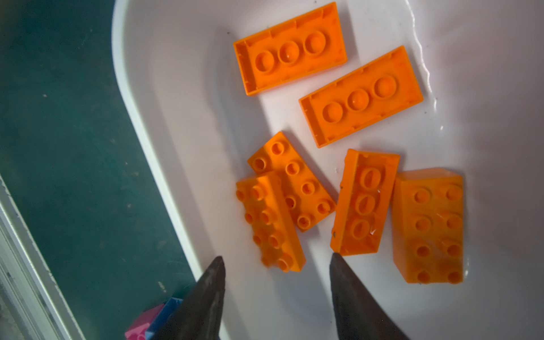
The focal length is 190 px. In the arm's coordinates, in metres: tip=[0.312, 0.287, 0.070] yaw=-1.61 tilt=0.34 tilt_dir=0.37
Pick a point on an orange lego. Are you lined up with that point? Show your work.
Orange lego: pixel (378, 90)
Where the gripper would land: (277, 233)
Error right in the picture: about 0.060 m
Error up in the picture: about 0.084 m
Picture right, in the arm's axes = (cos(yaw), sin(yaw)) = (cos(-1.61), sin(-1.61)) = (-0.039, -0.999)
Picture up, in the arm's axes = (-sin(yaw), cos(yaw)) = (0.999, -0.039)
Move = error right * picture right + error up * picture up = 0.060 * (-0.039, -0.999) + 0.084 * (0.999, -0.039) = (0.082, -0.063) m
New position = tip + move = (0.312, 0.287) + (0.082, -0.063) = (0.394, 0.224) m
Distance to move = sqrt(0.082^2 + (-0.063)^2) = 0.103 m
Lined up (within 0.02 m)? 0.103 >= 0.02, so no
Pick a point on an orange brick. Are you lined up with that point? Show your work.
Orange brick: pixel (427, 196)
Where the gripper would land: (277, 233)
Error right in the picture: about 0.088 m
Error up in the picture: about 0.026 m
Picture right, in the arm's axes = (cos(yaw), sin(yaw)) = (cos(-1.61), sin(-1.61)) = (-0.039, -0.999)
Picture up, in the arm's axes = (-sin(yaw), cos(yaw)) = (0.999, -0.039)
Move = error right * picture right + error up * picture up = 0.088 * (-0.039, -0.999) + 0.026 * (0.999, -0.039) = (0.023, -0.089) m
New position = tip + move = (0.312, 0.287) + (0.023, -0.089) = (0.335, 0.198) m
Distance to move = sqrt(0.023^2 + (-0.089)^2) = 0.092 m
Lined up (within 0.02 m)? 0.092 >= 0.02, so no
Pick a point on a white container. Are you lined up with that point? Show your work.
White container: pixel (473, 130)
Where the gripper would land: (277, 233)
Error right in the picture: about 0.116 m
Error up in the picture: about 0.062 m
Picture right, in the arm's axes = (cos(yaw), sin(yaw)) = (cos(-1.61), sin(-1.61)) = (-0.039, -0.999)
Picture up, in the arm's axes = (-sin(yaw), cos(yaw)) = (0.999, -0.039)
Move = error right * picture right + error up * picture up = 0.116 * (-0.039, -0.999) + 0.062 * (0.999, -0.039) = (0.057, -0.118) m
New position = tip + move = (0.312, 0.287) + (0.057, -0.118) = (0.369, 0.169) m
Distance to move = sqrt(0.057^2 + (-0.118)^2) = 0.131 m
Lined up (within 0.02 m)? 0.131 >= 0.02, so no
